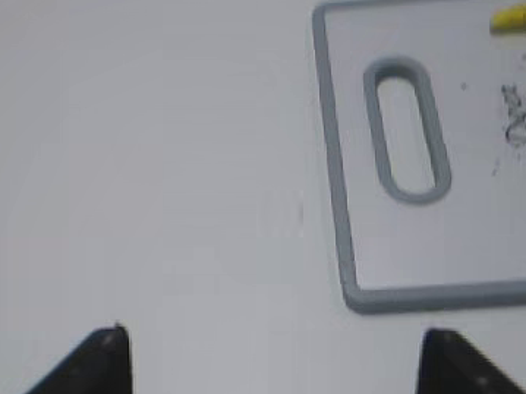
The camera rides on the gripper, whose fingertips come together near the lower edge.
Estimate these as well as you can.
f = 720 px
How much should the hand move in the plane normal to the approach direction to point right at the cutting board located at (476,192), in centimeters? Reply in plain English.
It's 11.5 centimetres to the right and 6.6 centimetres down.

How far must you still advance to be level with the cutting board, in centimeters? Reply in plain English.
Roughly 27.1 centimetres ahead of the tips.

